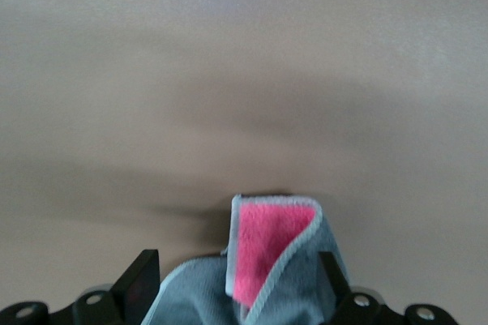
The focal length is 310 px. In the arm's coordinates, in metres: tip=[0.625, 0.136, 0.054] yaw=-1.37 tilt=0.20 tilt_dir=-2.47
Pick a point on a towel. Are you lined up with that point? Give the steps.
Towel: pixel (267, 276)
Spot straight below the gripper: (238, 226)
Gap right in the image ≈ 0.016 m
Gap up in the image ≈ -0.021 m
Image right, in the arm's axes = (cos(yaw), sin(yaw)) = (cos(-1.37), sin(-1.37)) = (0.199, -0.980)
Image up, in the arm's axes = (-sin(yaw), cos(yaw)) = (0.980, 0.199)
Move = gap right * image right + gap up * image up = 0.016 * (0.199, -0.980) + (-0.021) * (0.980, 0.199) = (-0.017, -0.020) m
Goal = tip + move = (0.625, 0.136) + (-0.017, -0.020) = (0.608, 0.116) m
Distance to move = sqrt((-0.017)^2 + (-0.020)^2) = 0.026 m
Lined up (within 0.02 m)? 0.026 >= 0.02, so no
